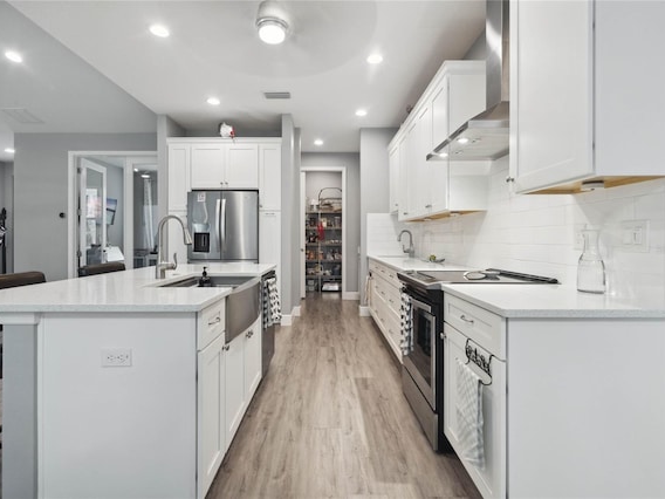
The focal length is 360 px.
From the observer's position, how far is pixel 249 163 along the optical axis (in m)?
4.88

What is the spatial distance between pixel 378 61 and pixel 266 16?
1279 millimetres

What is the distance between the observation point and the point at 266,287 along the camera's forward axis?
2.75 m

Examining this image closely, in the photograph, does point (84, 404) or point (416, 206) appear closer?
point (84, 404)

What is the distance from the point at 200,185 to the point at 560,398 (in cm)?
467

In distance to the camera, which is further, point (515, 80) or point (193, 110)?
point (193, 110)

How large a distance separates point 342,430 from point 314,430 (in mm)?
169

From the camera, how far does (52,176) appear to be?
5.66 metres

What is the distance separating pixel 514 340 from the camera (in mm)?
1294

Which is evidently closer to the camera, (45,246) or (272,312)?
(272,312)

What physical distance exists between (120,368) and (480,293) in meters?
1.53

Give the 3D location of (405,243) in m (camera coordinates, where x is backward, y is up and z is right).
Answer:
(-5.11, 0.09, 1.04)

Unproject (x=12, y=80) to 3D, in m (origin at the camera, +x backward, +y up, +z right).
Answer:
(-3.86, 1.87, -3.55)

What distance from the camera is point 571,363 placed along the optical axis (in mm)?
1295

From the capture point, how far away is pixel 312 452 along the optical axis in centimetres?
192

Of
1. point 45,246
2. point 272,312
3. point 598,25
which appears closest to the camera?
point 598,25

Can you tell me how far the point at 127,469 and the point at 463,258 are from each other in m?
2.87

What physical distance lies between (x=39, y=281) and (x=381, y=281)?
309 centimetres

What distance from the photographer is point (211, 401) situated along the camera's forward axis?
5.03 ft

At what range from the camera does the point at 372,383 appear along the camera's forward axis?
2861 millimetres

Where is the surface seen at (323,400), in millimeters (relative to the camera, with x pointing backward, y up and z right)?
(-2552, -1076, -66)

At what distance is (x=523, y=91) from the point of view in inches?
65.5

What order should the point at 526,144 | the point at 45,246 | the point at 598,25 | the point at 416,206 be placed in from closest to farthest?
the point at 598,25, the point at 526,144, the point at 416,206, the point at 45,246
